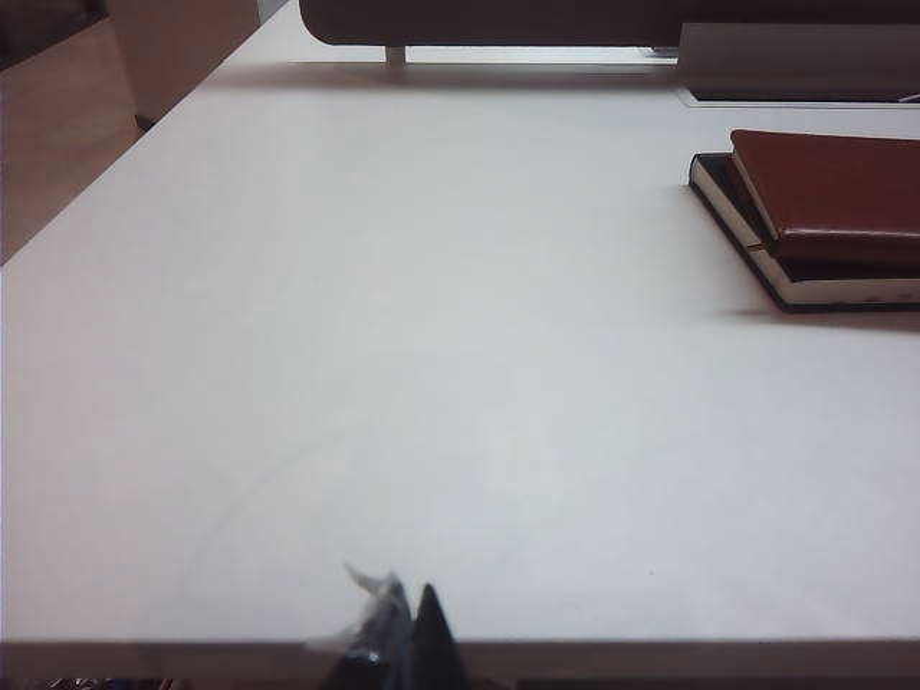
- Camera view: the black book near 719,186 left or right of the gripper?
- right
- Camera view: the red book near 834,180 left or right of the gripper?
- right
- i need the depth for the red book near 834,180
I need it in cm.
- roughly 40.0 cm
